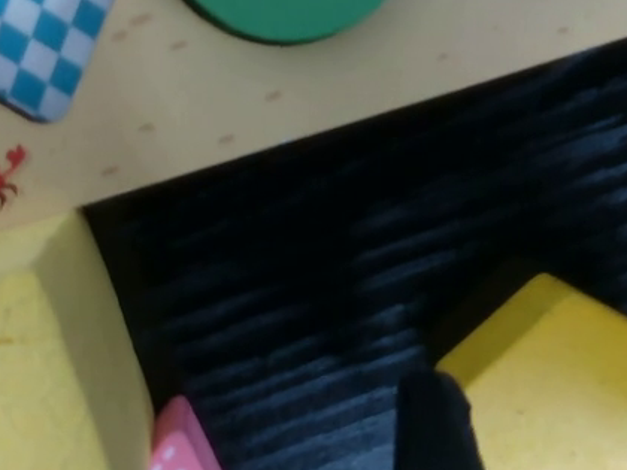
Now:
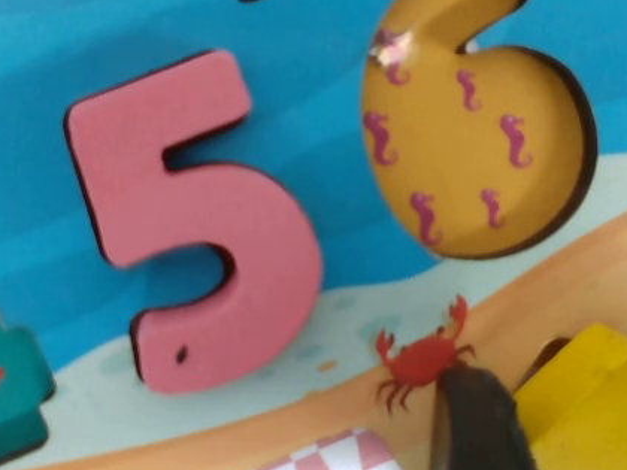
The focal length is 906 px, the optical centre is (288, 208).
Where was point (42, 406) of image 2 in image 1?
out of view
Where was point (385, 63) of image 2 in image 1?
out of view
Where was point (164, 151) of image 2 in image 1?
out of view
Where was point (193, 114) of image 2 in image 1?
out of view
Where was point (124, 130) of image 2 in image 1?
out of view
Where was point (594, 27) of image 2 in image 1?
out of view
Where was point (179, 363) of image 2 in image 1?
out of view
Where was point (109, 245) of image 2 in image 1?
out of view
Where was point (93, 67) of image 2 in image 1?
out of view
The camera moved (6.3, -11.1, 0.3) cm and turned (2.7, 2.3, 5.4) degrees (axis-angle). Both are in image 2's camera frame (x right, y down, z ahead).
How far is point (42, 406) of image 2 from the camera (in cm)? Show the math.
Same point in image 1: out of view, so can't triangulate
Depth ≈ 11.7 cm
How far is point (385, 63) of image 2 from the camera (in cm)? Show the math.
Same point in image 1: out of view, so can't triangulate
Depth ≈ 11.9 cm
